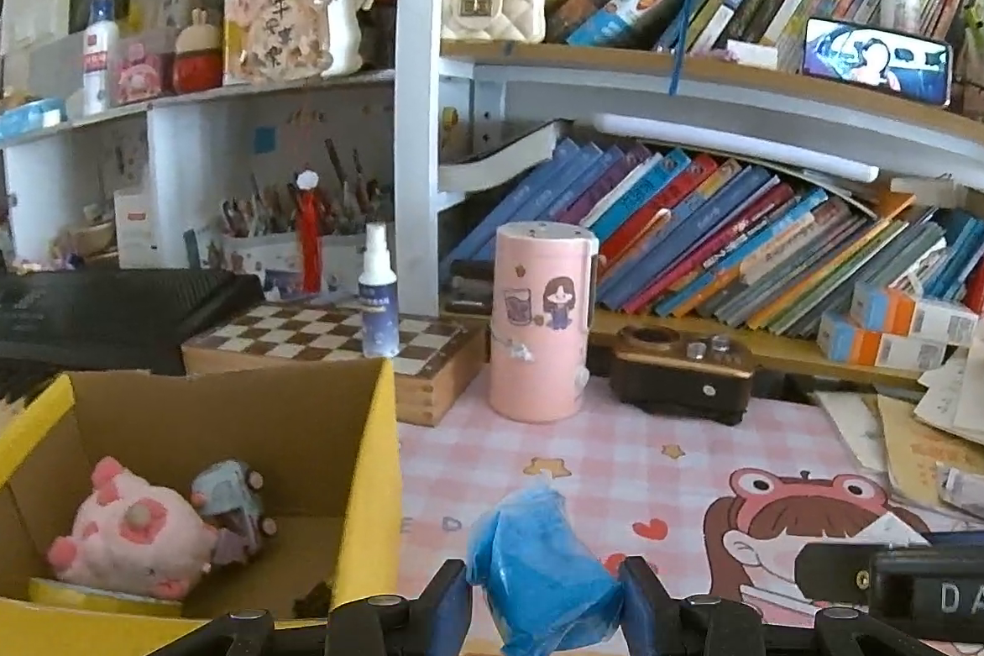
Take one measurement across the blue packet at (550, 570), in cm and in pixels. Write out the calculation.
True size ~ 2.5 cm
Opposite edges: (488, 600), (589, 552)
Apparent size = sqrt((589 - 488)**2 + (600 - 552)**2) = 112 px
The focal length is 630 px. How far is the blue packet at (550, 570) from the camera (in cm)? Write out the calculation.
Depth = focal length * true size / apparent size = 630 * 2.5 / 112 = 14.1 cm
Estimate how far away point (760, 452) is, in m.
0.516
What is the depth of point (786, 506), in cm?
44.7
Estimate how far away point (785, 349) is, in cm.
63.3
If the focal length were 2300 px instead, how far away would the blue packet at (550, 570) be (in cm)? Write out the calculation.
Depth = focal length * true size / apparent size = 2300 * 2.5 / 112 = 51.3 cm
